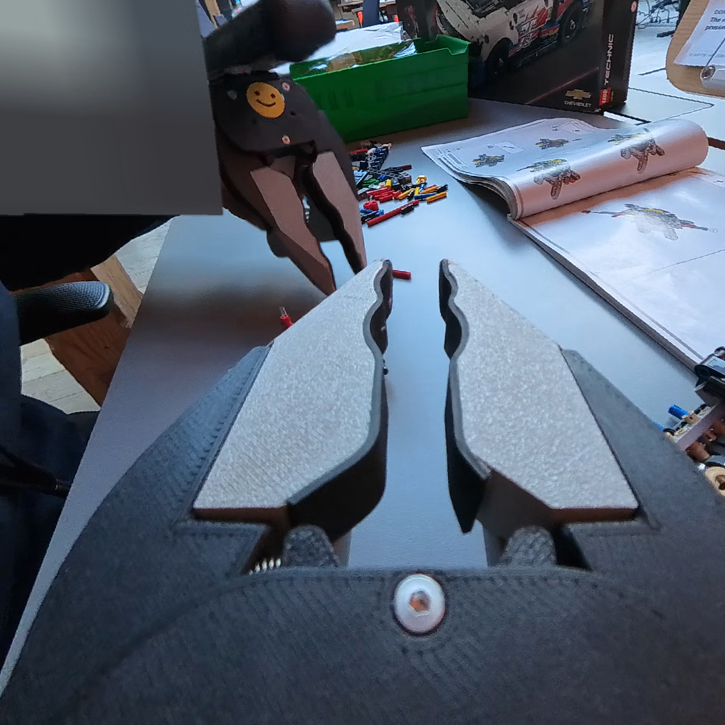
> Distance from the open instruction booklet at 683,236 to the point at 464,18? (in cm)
60.6cm
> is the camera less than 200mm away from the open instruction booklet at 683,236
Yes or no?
no
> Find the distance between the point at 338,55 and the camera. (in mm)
711mm
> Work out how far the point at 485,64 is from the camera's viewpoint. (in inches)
25.5in
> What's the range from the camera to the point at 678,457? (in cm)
6.8cm
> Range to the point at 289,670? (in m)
0.051m
